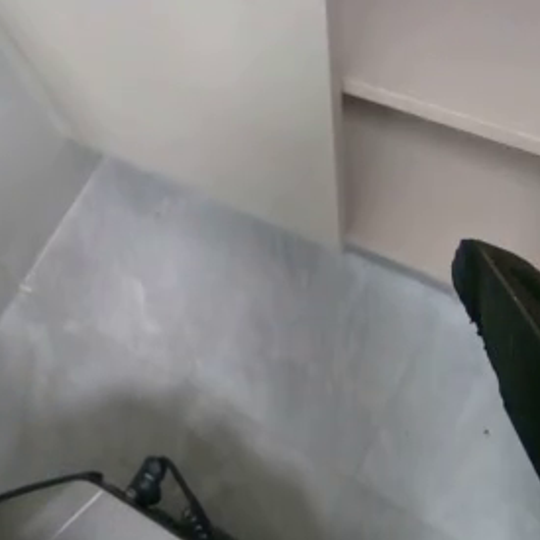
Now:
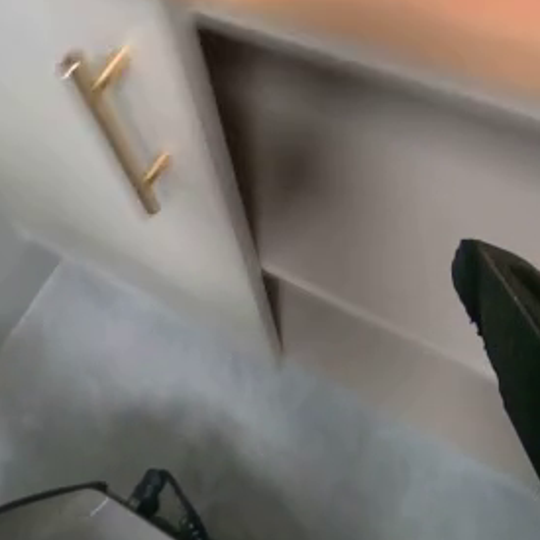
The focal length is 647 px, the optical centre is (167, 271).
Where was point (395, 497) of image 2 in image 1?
[461, 395]
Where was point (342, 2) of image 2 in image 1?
out of view
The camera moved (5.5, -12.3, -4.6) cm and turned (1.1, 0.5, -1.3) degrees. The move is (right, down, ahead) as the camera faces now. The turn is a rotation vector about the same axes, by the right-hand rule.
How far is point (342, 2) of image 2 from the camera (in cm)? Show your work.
In image 1: out of view, so can't triangulate
Estimated depth ≈ 20.5 cm
